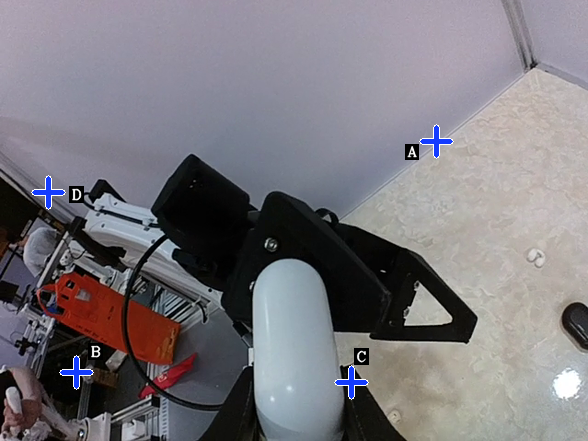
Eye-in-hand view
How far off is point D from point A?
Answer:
85.4 cm.
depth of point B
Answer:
279.5 cm.
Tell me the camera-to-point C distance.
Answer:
8.1 cm.
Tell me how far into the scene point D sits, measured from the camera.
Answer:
52.4 cm.
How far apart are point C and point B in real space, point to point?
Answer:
413.5 cm.
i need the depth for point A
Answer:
63.5 cm.
